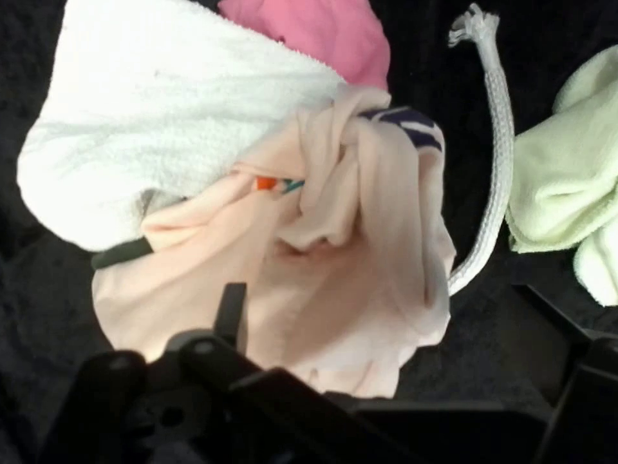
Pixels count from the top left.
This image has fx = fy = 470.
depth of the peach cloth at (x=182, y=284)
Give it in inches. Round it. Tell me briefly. I'd say 10 inches.
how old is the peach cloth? i can't tell its age from a photo.
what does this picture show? a crumpled peach cloth with white, bright pink and pale green cloths around it and a whitish rope, all on a dark surface, with black gripper parts along the bottom.
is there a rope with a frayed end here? yes, there is
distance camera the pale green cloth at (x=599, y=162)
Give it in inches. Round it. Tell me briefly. I'd estimate 11 inches.
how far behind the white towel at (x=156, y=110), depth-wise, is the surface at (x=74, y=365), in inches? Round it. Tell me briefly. The surface at (x=74, y=365) sits 4 inches further back.
